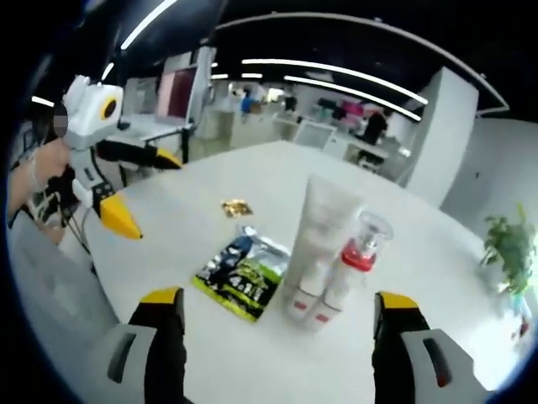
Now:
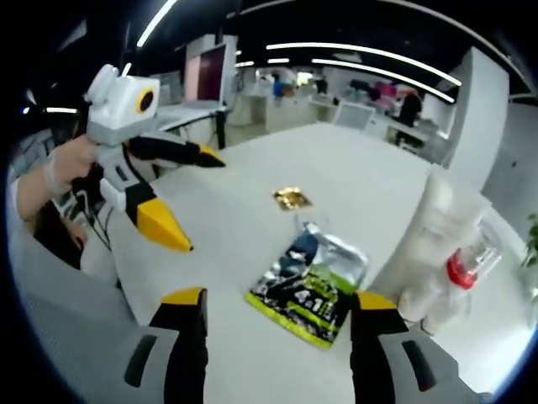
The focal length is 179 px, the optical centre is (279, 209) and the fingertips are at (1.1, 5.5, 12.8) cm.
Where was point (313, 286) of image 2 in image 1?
[245, 274]
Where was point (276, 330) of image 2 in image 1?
[214, 306]
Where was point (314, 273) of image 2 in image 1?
[247, 265]
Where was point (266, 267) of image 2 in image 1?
[208, 258]
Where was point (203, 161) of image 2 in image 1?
[160, 163]
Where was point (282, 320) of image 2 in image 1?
[218, 298]
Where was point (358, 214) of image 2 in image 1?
[292, 221]
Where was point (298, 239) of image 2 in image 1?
[236, 239]
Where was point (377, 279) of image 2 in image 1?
[290, 265]
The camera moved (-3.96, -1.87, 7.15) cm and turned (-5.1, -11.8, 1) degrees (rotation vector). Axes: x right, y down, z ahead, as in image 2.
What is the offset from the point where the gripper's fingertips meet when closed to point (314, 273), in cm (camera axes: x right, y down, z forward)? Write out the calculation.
Match in image 1: (247, 265)
Lens distortion: too large to triangulate
Depth by eye ≈ 22.4 cm
Right of the camera ≈ 4.7 cm
Down from the camera ≈ 8.5 cm
Offset = (right, down, depth) - fingertips = (4.7, 8.5, 22.4) - (1.1, 5.5, 12.8) = (3.6, 3.0, 9.6) cm
Would the fingertips close on that exact spot? no
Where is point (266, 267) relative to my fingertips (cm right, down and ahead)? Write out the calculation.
Match in image 1: (208, 258)
Lens distortion: too large to triangulate
Depth by eye ≈ 23.4 cm
Right of the camera ≈ -1.8 cm
Down from the camera ≈ 7.8 cm
Offset = (right, down, depth) - fingertips = (-1.8, 7.8, 23.4) - (1.1, 5.5, 12.8) = (-2.9, 2.3, 10.6) cm
Would the fingertips close on that exact spot? no
